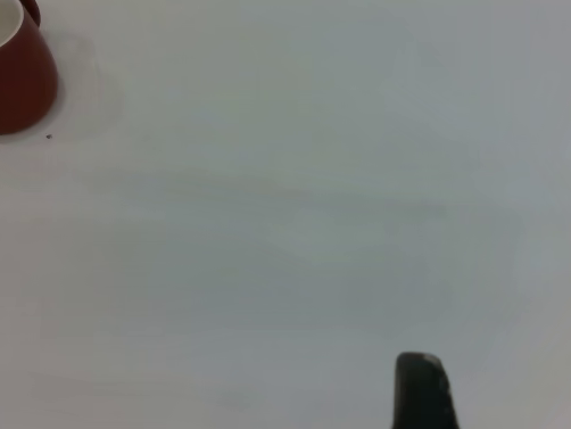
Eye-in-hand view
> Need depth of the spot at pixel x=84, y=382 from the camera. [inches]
about 18.5 inches
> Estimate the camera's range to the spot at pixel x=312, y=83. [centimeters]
about 60.0 centimeters
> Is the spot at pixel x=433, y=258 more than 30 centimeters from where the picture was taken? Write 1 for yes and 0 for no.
1
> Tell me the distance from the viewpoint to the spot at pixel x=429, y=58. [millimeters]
about 615 millimeters
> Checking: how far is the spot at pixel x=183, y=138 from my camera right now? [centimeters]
about 57.1 centimeters
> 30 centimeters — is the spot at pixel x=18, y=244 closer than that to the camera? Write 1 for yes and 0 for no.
0
